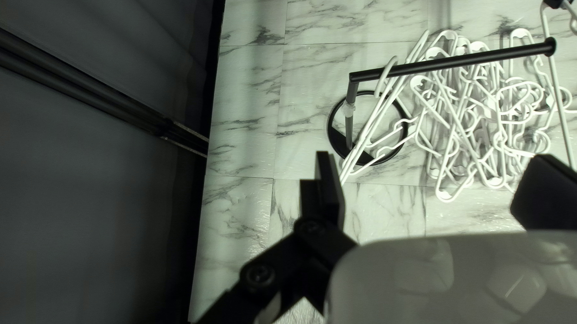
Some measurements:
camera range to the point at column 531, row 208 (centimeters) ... 14.1
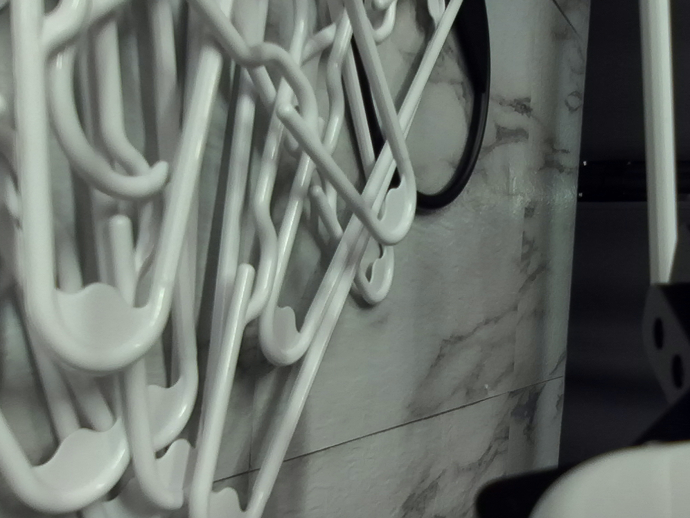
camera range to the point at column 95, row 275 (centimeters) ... 19.8
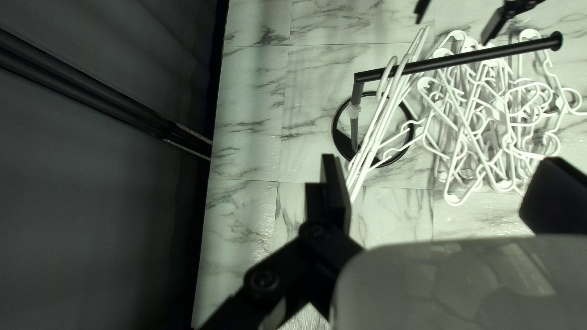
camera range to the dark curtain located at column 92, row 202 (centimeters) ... 56.5
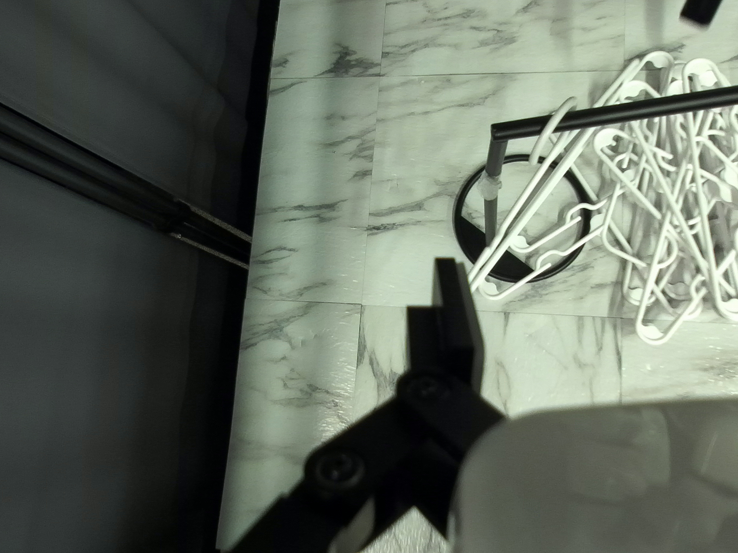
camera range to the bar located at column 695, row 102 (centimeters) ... 30.8
